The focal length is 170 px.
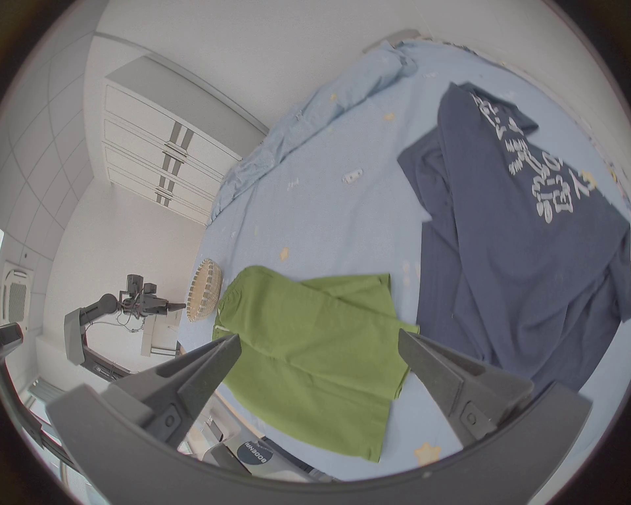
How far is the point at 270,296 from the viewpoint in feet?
1.126

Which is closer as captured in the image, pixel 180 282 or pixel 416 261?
pixel 416 261

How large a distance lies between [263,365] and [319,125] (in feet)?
2.450

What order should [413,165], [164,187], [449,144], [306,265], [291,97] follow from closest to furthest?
[449,144]
[413,165]
[306,265]
[291,97]
[164,187]

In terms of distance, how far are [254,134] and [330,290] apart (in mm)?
1769

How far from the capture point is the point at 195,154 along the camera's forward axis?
1177 millimetres

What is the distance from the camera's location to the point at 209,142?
3.576 feet

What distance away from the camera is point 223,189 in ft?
3.422

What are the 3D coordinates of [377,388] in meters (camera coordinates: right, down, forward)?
(0.072, 0.156, 0.156)

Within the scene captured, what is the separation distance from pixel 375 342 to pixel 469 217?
0.660 ft

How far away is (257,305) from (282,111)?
173.5 cm

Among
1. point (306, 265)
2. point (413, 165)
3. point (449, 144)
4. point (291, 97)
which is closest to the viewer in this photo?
point (449, 144)

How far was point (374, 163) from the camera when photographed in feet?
1.042

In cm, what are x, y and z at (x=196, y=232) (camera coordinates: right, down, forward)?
(-212.4, -36.9, 267.8)

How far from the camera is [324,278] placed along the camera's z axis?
0.936 feet

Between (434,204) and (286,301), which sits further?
(286,301)

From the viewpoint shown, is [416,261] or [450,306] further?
[416,261]

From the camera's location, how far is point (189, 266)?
280.9 centimetres

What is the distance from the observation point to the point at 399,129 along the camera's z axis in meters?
0.300

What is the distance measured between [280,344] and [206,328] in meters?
0.514

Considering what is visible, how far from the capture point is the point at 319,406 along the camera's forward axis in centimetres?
20.4

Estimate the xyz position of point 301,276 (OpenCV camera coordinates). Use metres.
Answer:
(-0.028, 0.047, 0.346)

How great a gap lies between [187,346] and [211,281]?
1.839ft
